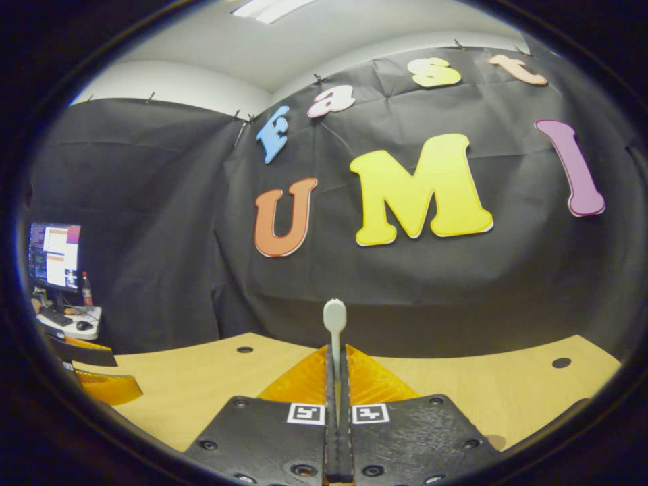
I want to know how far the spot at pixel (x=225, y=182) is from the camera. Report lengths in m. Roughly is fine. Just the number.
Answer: 1.12
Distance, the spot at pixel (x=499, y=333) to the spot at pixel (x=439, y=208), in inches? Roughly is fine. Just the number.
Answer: 15
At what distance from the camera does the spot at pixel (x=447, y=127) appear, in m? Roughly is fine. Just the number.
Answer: 0.46
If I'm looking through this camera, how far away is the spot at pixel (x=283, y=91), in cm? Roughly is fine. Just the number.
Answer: 155
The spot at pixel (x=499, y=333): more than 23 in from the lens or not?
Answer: no
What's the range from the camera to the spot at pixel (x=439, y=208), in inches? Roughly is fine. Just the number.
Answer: 18
